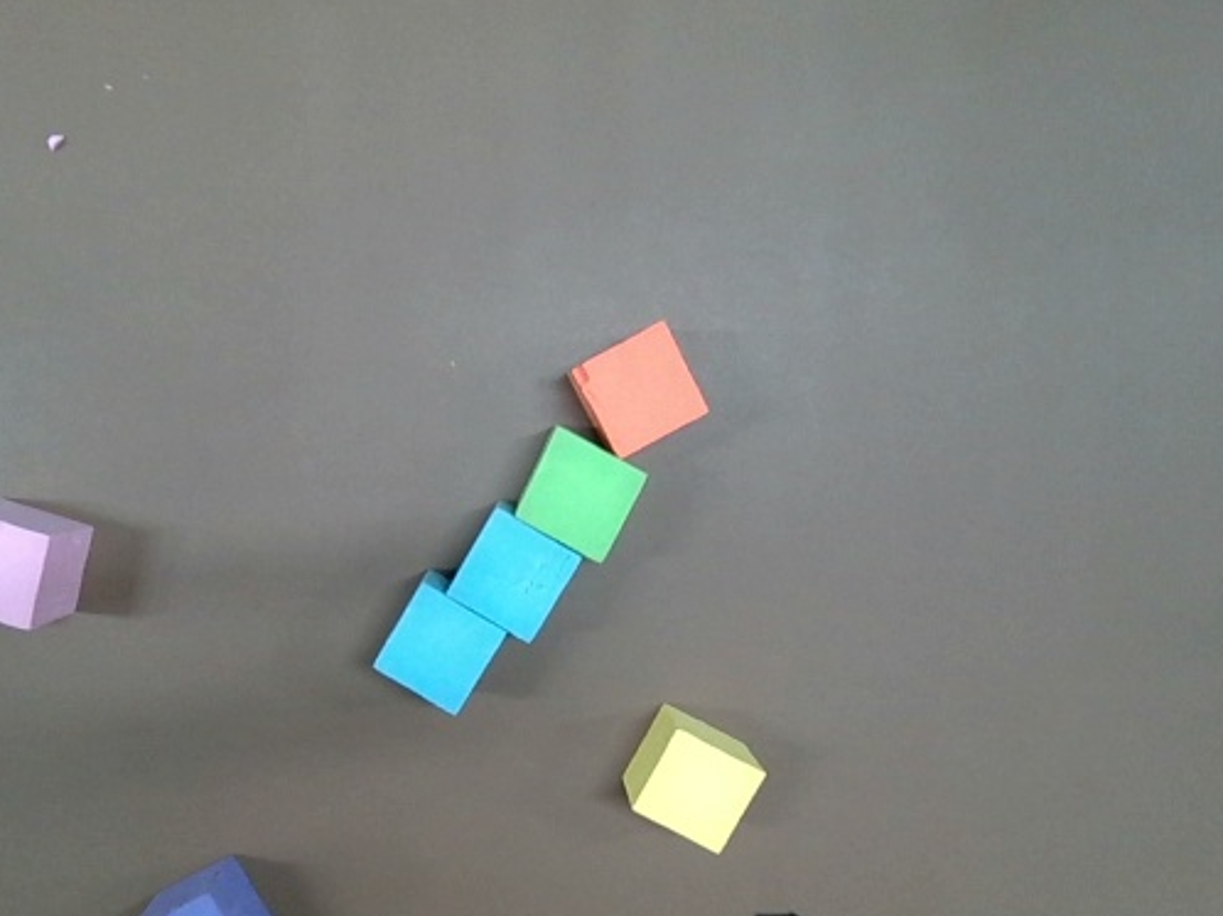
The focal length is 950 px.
**Question:** Horizontal direction for moving the orange block at [639, 394] to the tabled pink block at [11, 561]? (left/right)
**Answer:** left

**Question:** The orange block at [639, 394] narrower than 1 inch? Reply YES or NO.
**Answer:** NO

**Question:** Up or down in the image: which way must the yellow block at [693, 777] move to reach the tabled pink block at [11, 561]?
**Answer:** up

**Question:** With respect to the picture, does the orange block at [639, 394] head down or up to reach the tabled pink block at [11, 561]?
**Answer:** down

**Question:** in this photo, which way does the tabled pink block at [11, 561] have to slide to end up at the yellow block at [693, 777]: right or left?
**Answer:** right

